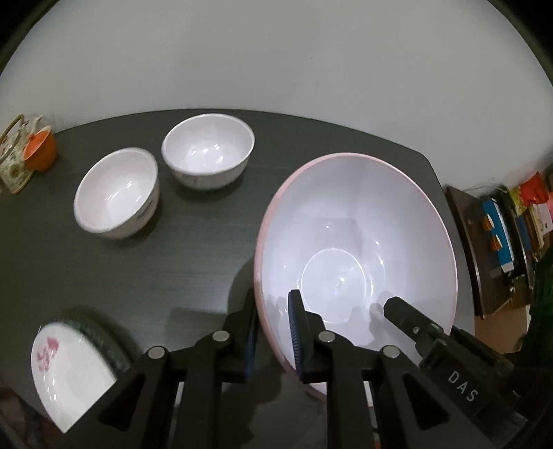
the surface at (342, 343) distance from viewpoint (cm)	7.1
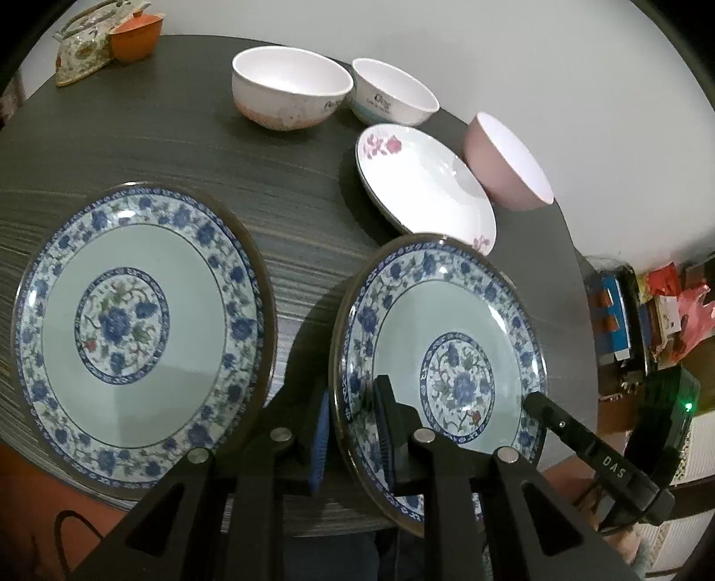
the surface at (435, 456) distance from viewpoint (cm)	6.7
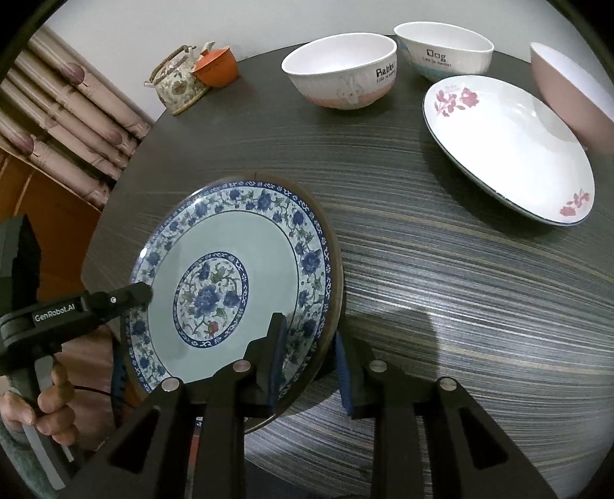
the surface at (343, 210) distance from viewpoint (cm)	17.1
